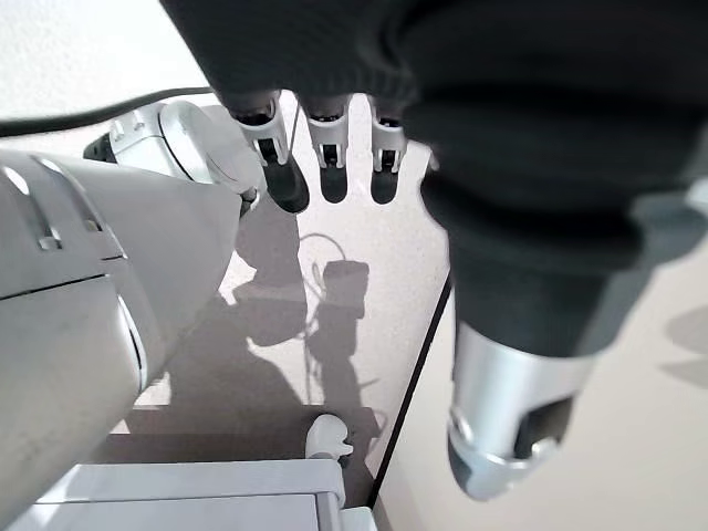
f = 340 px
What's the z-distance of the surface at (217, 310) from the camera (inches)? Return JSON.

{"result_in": 28.2}

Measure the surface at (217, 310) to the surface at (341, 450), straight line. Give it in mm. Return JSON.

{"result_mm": 440}

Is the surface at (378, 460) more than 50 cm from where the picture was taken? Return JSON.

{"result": true}

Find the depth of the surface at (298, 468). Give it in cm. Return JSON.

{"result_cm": 72.7}

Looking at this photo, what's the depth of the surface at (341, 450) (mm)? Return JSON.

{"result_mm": 816}

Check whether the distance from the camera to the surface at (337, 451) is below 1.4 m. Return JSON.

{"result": true}

